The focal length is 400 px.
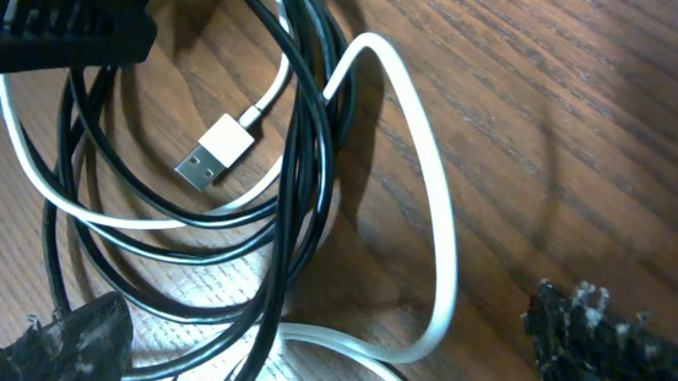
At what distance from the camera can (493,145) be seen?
0.401ft

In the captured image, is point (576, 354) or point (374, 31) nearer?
point (576, 354)

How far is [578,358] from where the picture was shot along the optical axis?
8.1cm

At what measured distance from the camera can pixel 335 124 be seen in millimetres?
128

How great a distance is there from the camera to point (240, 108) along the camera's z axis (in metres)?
0.142

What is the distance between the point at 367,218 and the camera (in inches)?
5.01

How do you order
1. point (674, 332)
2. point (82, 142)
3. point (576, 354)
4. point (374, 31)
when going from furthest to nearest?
point (82, 142)
point (374, 31)
point (674, 332)
point (576, 354)

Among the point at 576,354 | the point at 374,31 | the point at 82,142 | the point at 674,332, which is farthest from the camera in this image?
the point at 82,142

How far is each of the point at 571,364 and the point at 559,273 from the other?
0.113ft

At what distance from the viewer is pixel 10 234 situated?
15.7 cm

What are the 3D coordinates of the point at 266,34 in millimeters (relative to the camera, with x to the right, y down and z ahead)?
(-27, -57, 144)

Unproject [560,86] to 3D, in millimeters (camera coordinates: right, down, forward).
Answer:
(66, -31, 120)

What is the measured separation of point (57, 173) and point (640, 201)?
0.198 metres

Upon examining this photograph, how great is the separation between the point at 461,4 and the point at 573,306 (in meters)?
0.097

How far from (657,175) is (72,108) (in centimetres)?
20.2

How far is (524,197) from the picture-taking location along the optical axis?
0.118 metres

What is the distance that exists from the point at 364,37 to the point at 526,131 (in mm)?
58

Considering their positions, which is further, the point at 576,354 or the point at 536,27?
the point at 536,27

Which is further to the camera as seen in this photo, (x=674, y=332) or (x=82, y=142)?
(x=82, y=142)

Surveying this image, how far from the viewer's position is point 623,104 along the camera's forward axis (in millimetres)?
116

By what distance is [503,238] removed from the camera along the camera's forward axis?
11.8cm

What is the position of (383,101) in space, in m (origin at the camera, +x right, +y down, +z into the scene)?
(0.014, -0.029, 0.131)
